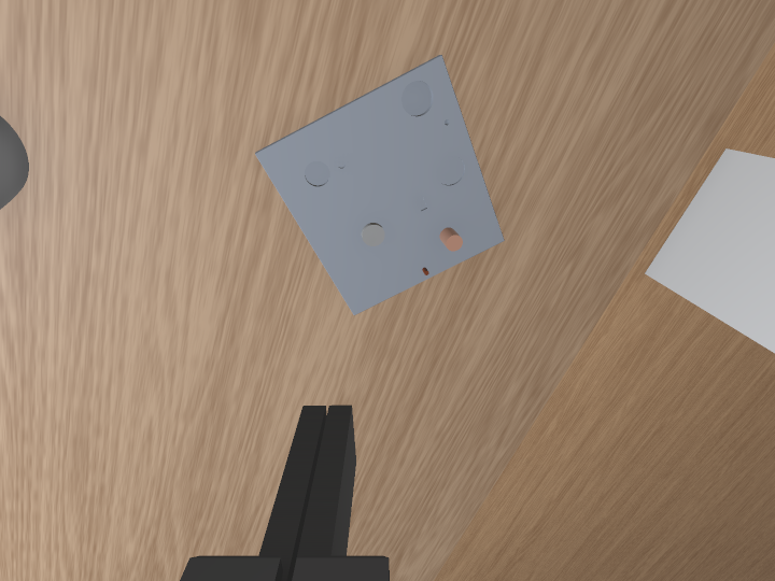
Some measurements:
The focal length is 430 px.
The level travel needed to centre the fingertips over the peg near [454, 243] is 17.6 cm.
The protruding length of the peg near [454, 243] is 2.5 cm.
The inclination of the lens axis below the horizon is 60 degrees.
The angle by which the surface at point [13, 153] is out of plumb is 7 degrees.
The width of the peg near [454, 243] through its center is 2.0 cm.
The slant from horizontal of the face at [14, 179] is 84 degrees.
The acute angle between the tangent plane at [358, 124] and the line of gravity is 90 degrees.
